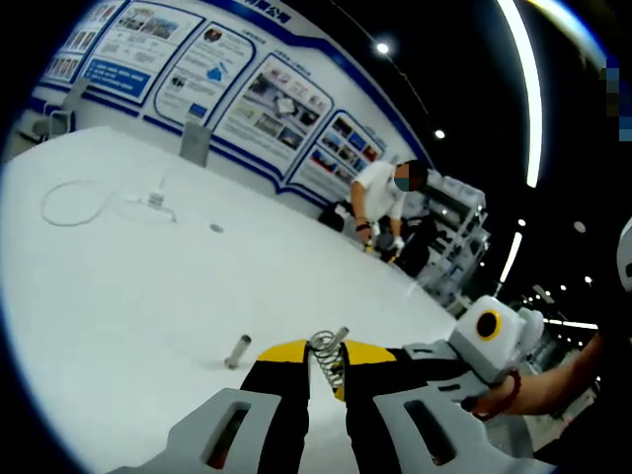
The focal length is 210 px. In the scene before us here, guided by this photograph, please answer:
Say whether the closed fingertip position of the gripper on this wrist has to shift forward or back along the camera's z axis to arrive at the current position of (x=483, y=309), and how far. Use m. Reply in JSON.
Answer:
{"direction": "forward", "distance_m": 0.025}

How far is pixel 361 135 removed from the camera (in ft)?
7.82

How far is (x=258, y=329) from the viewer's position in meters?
0.29

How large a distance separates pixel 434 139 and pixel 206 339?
395.1cm

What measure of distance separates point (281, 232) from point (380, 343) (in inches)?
19.31

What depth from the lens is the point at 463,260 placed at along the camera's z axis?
2.96 metres

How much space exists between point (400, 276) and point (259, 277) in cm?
128.8

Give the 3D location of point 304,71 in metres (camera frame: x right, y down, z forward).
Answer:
(-0.179, -1.769, 1.640)

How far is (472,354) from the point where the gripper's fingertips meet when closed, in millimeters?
140

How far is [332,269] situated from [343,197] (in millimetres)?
2199

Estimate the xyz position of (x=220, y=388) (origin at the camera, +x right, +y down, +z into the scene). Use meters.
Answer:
(-0.109, 0.158, 0.166)

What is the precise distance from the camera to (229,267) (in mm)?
376

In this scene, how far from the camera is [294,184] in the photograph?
2.36m

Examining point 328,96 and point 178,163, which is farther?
point 328,96

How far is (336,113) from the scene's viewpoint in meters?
2.07

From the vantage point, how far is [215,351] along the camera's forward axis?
0.21 meters

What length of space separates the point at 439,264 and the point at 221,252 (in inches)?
87.18

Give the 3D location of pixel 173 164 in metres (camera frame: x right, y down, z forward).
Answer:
(-0.584, -0.306, 0.631)

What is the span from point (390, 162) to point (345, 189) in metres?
0.86

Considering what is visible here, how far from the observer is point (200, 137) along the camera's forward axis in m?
1.18

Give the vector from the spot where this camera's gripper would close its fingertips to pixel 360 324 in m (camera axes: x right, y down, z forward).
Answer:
(0.093, 0.146, 0.372)

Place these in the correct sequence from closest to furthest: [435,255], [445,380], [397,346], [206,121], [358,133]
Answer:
[445,380], [397,346], [206,121], [358,133], [435,255]

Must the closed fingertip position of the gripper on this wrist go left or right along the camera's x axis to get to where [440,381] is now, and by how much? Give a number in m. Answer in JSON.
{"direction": "right", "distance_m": 0.091}

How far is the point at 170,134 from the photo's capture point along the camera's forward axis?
1398 millimetres

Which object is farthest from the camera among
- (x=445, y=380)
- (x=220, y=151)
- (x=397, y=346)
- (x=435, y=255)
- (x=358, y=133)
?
(x=435, y=255)

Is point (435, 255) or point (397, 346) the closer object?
point (397, 346)

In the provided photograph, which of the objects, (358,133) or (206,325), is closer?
(206,325)
